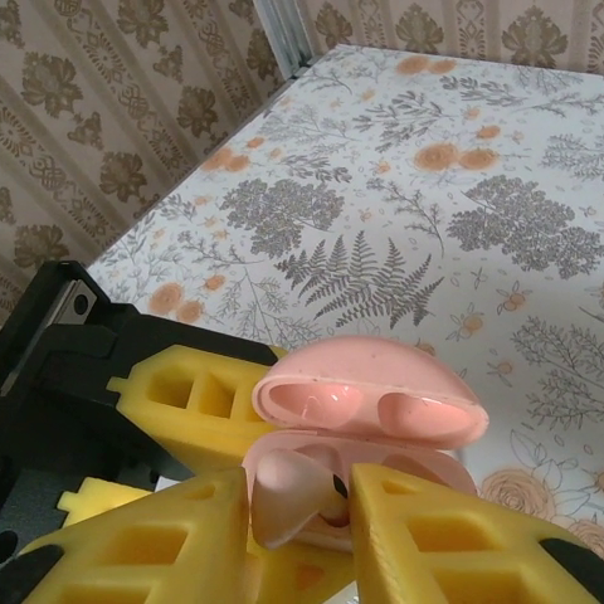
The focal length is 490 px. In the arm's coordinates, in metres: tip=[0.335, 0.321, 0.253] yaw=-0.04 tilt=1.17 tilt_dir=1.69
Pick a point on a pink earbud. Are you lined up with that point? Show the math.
Pink earbud: pixel (295, 498)
Going straight down, the gripper lands at: (298, 488)
Error right in the image ≈ 0.001 m
Error up in the image ≈ -0.004 m
Image right, in the arm's axes = (cos(yaw), sin(yaw)) = (cos(-0.04), sin(-0.04)) = (0.999, -0.040)
Image up, in the arm's axes = (-sin(yaw), cos(yaw)) = (0.040, 0.999)
Move = error right × image right + error up × image up = 0.001 × (0.999, -0.040) + (-0.004) × (0.040, 0.999) = (0.001, -0.004) m
New position = tip + move = (0.335, 0.321) + (0.001, -0.004) = (0.336, 0.317) m
Length of the move = √(0.001² + (-0.004)²) = 0.004 m
Lined up (within 0.02 m)? 0.004 < 0.02, so yes
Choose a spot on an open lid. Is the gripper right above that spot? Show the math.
Open lid: pixel (370, 390)
Going straight down, the gripper lands at: (298, 488)
Error right in the image ≈ 0.016 m
Error up in the image ≈ 0.015 m
Image right, in the arm's axes = (cos(yaw), sin(yaw)) = (cos(-0.04), sin(-0.04)) = (0.999, -0.040)
Image up, in the arm's axes = (-sin(yaw), cos(yaw)) = (0.040, 0.999)
Move = error right × image right + error up × image up = 0.016 × (0.999, -0.040) + 0.015 × (0.040, 0.999) = (0.017, 0.014) m
New position = tip + move = (0.335, 0.321) + (0.017, 0.014) = (0.352, 0.335) m
Length of the move = √(0.017² + 0.014²) = 0.022 m
Lined up (within 0.02 m)? 0.022 ≥ 0.02, so no
